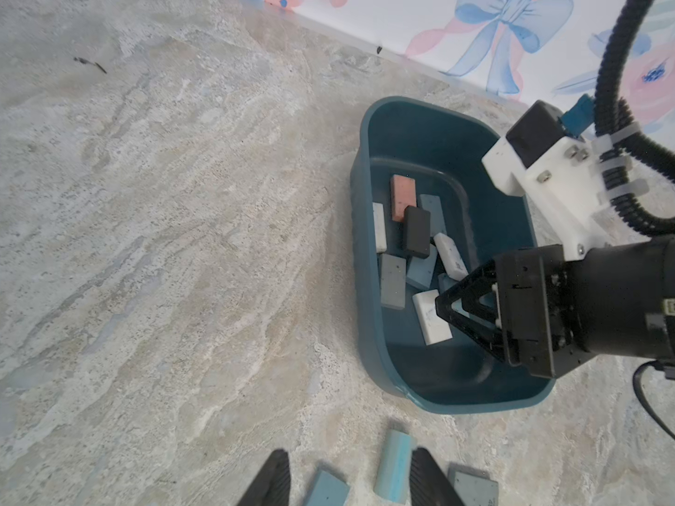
How far do the fingertips need to slide left or right to match up with the black eraser at x=415, y=215? right: 2.4 inches
How far do the fingertips need to slide left or right to match up with the pale blue eraser at x=418, y=277? right: 2.4 inches
How far do the fingertips need to slide left or right to match up with the light blue eraser at x=391, y=486? right: 1.1 inches
Looking through the gripper camera, what's the vertical distance between the gripper's aim line and the black eraser at x=415, y=215? up: 0.3 inches
How far ahead along the tool axis is the black eraser at x=415, y=215 from the TCP? 9.0 inches
